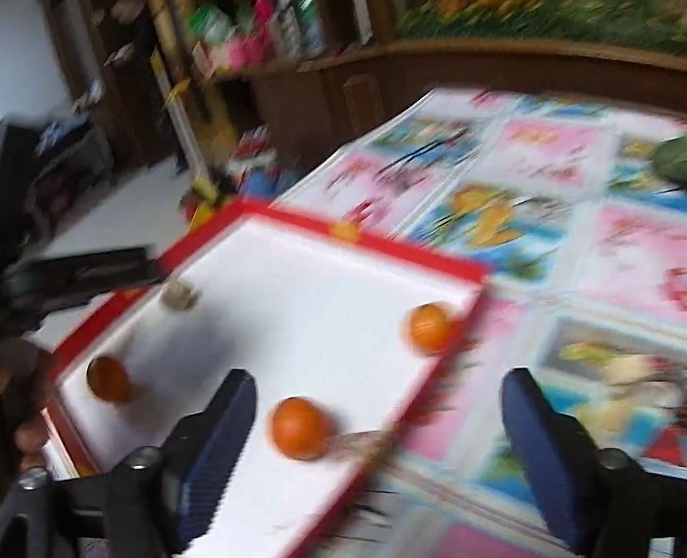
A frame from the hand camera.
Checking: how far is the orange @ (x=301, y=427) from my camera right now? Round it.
Approximately 19 centimetres.
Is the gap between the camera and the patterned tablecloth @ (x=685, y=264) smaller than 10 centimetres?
No.
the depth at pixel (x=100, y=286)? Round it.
17 centimetres from the camera.
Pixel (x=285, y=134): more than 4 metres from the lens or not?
No.
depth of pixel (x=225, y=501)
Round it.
The depth is 19 centimetres.
